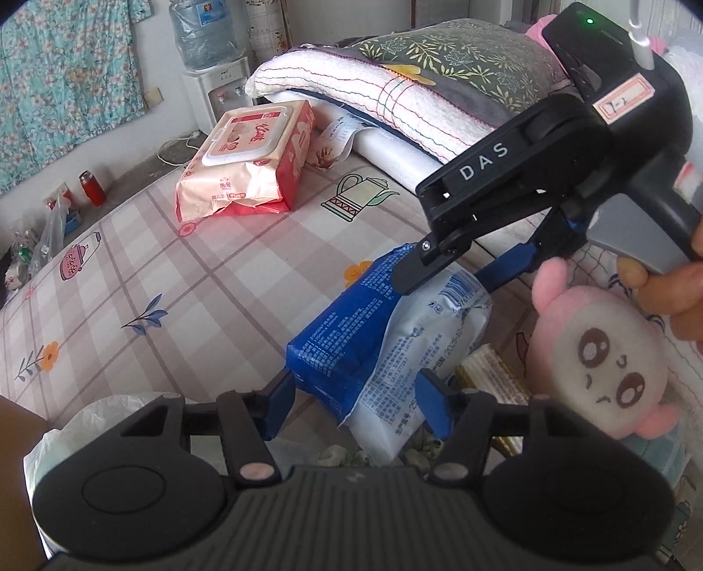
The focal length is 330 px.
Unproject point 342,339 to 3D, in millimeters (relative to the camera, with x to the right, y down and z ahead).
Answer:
(-6, 18, 148)

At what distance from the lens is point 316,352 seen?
0.475 feet

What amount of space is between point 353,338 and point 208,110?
1.52m

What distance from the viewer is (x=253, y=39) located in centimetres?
114.1

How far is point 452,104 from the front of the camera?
0.858ft

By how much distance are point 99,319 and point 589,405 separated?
0.39 meters

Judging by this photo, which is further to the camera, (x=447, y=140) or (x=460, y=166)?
(x=447, y=140)

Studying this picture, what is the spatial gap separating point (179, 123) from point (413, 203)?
5.249ft

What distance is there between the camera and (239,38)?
3.528ft

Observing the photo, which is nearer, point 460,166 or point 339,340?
point 460,166

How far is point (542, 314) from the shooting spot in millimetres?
177

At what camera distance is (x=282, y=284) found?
0.25m

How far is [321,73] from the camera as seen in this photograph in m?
0.33

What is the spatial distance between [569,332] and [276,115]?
339 millimetres

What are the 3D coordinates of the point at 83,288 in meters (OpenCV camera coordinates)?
(-0.300, -0.012, 0.268)

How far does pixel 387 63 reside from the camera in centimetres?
30.6

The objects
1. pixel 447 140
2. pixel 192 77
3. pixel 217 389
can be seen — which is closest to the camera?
pixel 217 389

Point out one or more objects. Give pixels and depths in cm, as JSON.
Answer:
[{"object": "checked bed sheet", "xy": [198, 272], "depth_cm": 26.5}, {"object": "red-and-pink wet-wipe pack", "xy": [251, 158], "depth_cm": 26.6}, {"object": "blue-and-white plastic tissue pack", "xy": [352, 334], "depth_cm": 15.0}]
